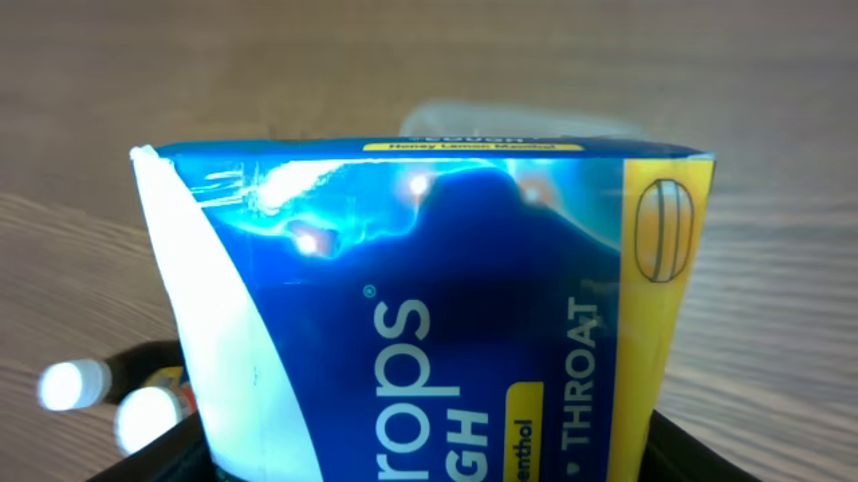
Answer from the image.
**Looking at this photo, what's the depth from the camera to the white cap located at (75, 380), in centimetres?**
28.3 centimeters

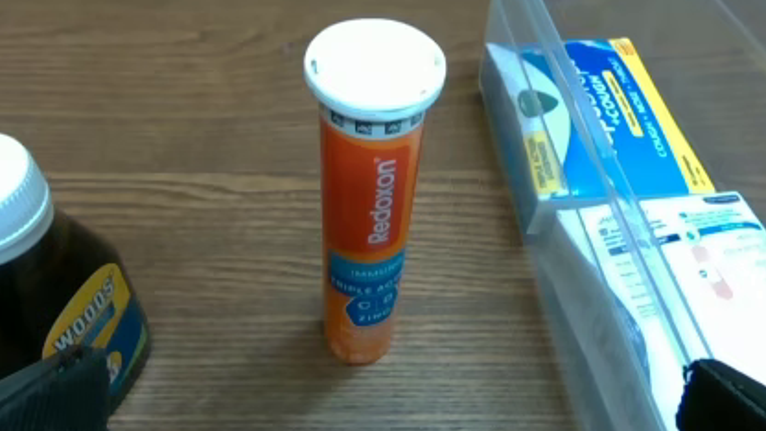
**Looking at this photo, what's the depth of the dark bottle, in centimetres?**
15.9 centimeters

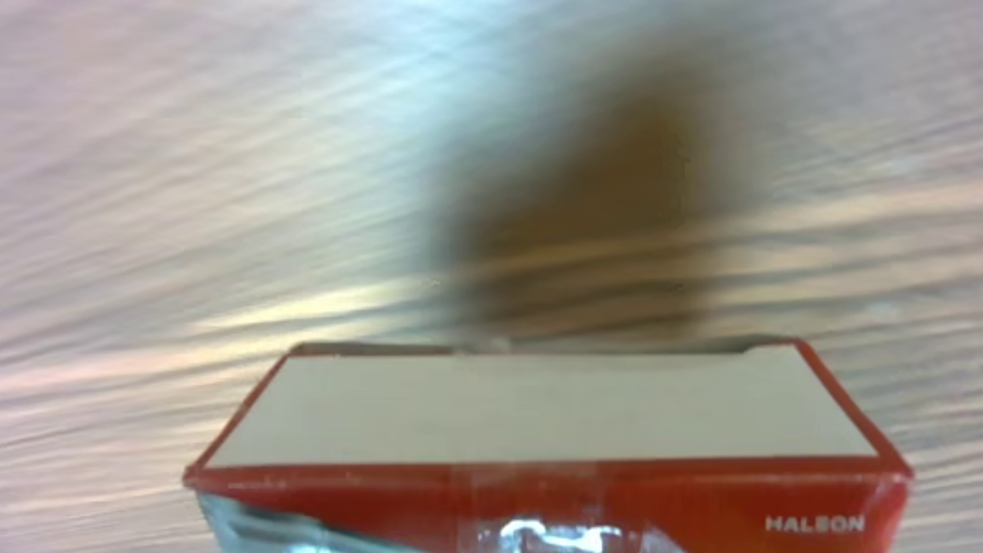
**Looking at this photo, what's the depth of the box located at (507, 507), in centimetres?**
5.6 centimeters

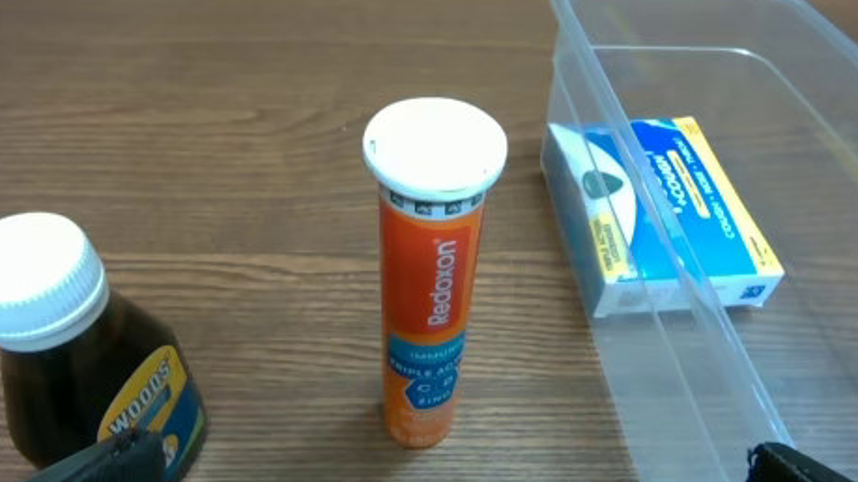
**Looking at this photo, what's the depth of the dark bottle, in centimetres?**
15.9 centimeters

